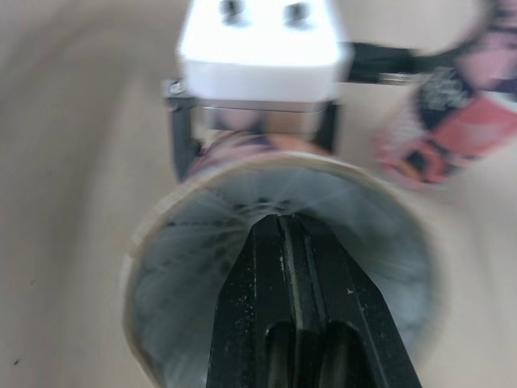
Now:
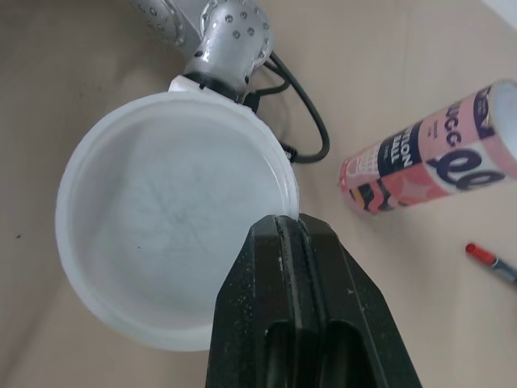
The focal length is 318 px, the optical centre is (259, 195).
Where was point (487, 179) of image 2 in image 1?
out of view
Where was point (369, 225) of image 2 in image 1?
[436, 200]
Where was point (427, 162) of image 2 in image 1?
[490, 89]
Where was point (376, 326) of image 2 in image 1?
on the gripper
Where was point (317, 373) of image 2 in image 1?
on the gripper
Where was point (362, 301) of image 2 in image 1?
on the gripper
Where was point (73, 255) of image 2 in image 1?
moved
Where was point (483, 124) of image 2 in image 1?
out of view
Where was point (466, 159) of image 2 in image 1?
out of view
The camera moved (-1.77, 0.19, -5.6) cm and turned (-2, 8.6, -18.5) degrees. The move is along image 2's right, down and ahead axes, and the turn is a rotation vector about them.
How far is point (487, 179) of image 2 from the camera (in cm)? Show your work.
Match in image 1: out of view, so can't triangulate
Depth ≈ 21.1 cm
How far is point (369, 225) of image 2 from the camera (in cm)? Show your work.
Match in image 1: (436, 200)
Lens distortion: small
Without the rotation = (436, 200) rotated by (2, -8.6, 18.5) degrees = (370, 234)
Shift in y = 234 - 225 = 9 px, too small to triangulate
Depth ≈ 32.1 cm
